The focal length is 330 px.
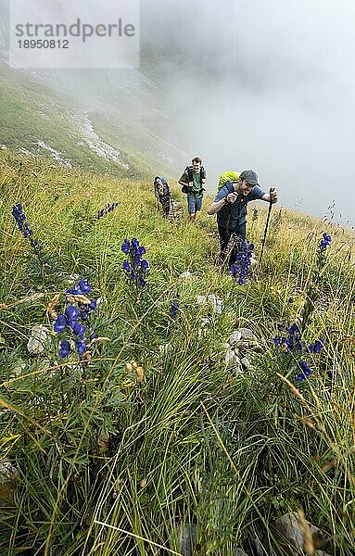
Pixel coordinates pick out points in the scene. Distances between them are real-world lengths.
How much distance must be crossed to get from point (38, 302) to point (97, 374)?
1.49 meters

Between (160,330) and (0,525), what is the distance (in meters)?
1.71

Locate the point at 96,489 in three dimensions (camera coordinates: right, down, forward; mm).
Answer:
(-412, 1083, 1668)

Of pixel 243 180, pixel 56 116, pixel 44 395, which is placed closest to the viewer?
pixel 44 395

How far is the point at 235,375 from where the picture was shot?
2480 mm

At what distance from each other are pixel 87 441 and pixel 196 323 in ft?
4.89

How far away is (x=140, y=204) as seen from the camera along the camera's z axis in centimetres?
891

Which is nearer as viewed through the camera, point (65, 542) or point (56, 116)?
point (65, 542)

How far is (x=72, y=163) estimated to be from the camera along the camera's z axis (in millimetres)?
38188

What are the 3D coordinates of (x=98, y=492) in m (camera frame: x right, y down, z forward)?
(-0.40, 1.10, 1.67)

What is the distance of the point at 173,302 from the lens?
2918mm

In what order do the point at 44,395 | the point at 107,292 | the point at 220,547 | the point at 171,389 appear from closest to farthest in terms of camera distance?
the point at 220,547 → the point at 44,395 → the point at 171,389 → the point at 107,292

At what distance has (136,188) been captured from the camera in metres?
12.7

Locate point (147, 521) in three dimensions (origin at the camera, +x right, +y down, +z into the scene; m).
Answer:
(-0.14, 1.16, 1.56)

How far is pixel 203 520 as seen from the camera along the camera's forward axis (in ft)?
4.82

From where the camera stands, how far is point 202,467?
1681mm

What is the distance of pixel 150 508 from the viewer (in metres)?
1.56

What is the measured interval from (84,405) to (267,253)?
15.8 ft

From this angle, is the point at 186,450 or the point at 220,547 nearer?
the point at 220,547

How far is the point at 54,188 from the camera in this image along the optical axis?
5.86m

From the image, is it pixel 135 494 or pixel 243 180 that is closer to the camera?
pixel 135 494

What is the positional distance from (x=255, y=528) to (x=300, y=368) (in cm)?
85

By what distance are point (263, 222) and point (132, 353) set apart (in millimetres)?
8037
